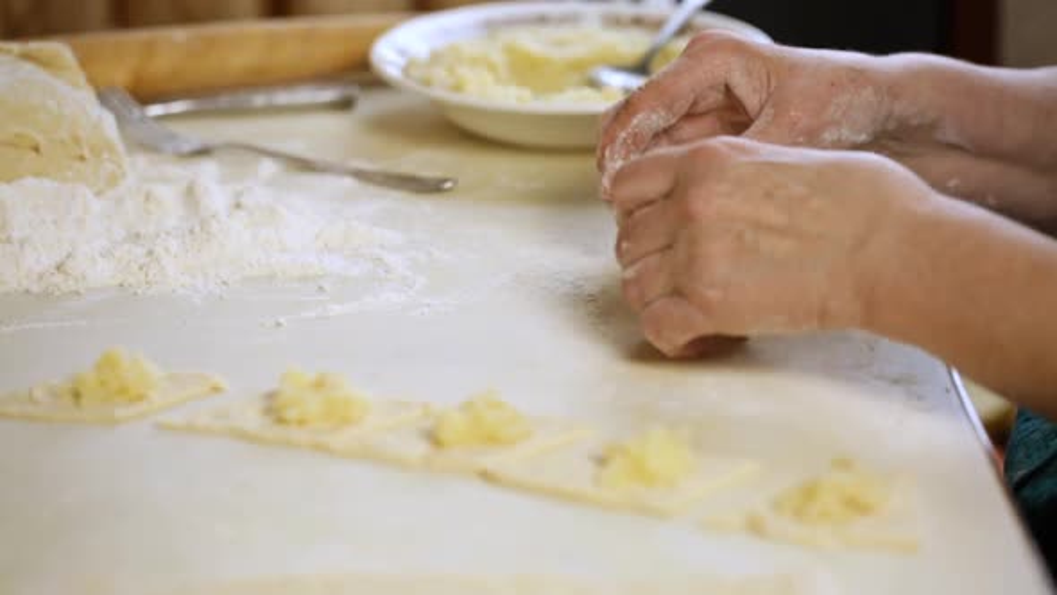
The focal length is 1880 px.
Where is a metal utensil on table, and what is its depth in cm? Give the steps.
Pixel: (196, 146)
Edge pixels: (99, 99), (450, 189)
Apparent size = √((450 − 99)² + (189 − 99)²) = 362 px
True size ≈ 18.3 cm
Distance = focal length × true size ÷ apparent size = 1880 × 18.3 ÷ 362 = 95.0 cm
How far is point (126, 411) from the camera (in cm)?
70.2
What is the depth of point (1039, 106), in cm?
77.5
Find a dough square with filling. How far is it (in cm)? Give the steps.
Pixel: (584, 488)
Edge pixels: (484, 474), (746, 481)
Apparent size = √((746 − 484)² + (481 − 474)²) = 262 px
True size ≈ 9.1 cm
Distance = focal length × true size ÷ apparent size = 1880 × 9.1 ÷ 262 = 65.3 cm
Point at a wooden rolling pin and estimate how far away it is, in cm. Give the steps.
Pixel: (226, 52)
Edge pixels: (83, 63), (405, 17)
Apparent size = √((405 − 83)² + (63 − 17)²) = 325 px
True size ≈ 17.9 cm
Distance = focal length × true size ÷ apparent size = 1880 × 17.9 ÷ 325 = 103.5 cm
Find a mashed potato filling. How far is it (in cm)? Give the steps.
Pixel: (536, 61)
Edge pixels: (407, 72), (683, 47)
Apparent size = √((683 − 407)² + (72 − 47)²) = 277 px
True size ≈ 14.8 cm
Distance = focal length × true size ÷ apparent size = 1880 × 14.8 ÷ 277 = 100.4 cm
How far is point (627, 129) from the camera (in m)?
0.795
